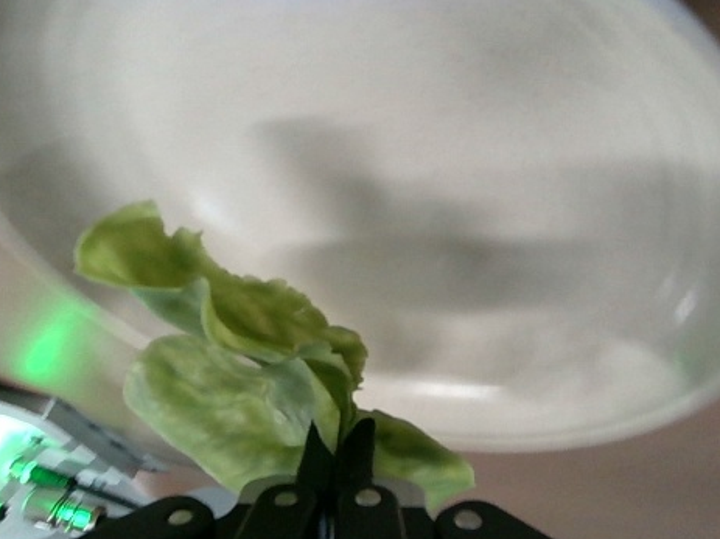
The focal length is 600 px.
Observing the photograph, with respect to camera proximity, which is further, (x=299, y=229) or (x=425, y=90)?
(x=299, y=229)

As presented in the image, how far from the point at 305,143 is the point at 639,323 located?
103 mm

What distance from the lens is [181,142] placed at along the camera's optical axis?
0.510 feet

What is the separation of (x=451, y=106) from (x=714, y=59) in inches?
1.88

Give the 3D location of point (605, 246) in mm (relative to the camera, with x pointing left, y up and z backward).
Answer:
(-59, 6, -142)

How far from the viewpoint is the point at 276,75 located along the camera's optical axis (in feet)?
0.421

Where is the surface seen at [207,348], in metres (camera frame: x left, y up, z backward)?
(0.042, -0.022, -0.168)

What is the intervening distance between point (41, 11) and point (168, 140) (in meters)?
0.040

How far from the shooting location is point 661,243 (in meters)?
0.138

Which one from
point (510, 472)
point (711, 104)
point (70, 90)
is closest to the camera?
point (711, 104)

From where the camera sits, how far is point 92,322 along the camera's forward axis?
293 millimetres

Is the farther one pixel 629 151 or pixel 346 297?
pixel 346 297

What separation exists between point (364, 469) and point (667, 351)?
92 millimetres

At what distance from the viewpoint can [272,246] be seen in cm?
18.4

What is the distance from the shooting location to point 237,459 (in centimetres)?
16.6

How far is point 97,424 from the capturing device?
0.477 metres

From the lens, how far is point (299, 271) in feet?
0.631
